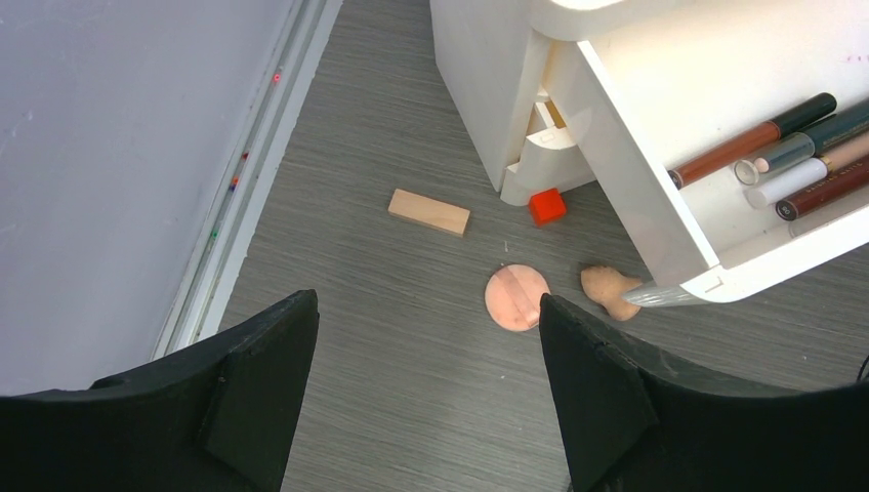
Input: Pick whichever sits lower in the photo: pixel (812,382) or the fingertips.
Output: Pixel (812,382) is lower in the photo.
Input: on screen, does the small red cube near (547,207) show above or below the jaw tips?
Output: In the frame, the small red cube near (547,207) is above the jaw tips.
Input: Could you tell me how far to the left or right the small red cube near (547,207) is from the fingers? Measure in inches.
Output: It comes to 4.2in right.
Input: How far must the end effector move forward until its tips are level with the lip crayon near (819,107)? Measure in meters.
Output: Estimated 0.142m.
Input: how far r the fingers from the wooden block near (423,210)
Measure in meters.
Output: About 0.276m.
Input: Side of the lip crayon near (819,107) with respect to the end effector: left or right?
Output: The lip crayon near (819,107)? right.
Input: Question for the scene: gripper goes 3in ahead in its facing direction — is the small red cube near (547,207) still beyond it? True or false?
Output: True.
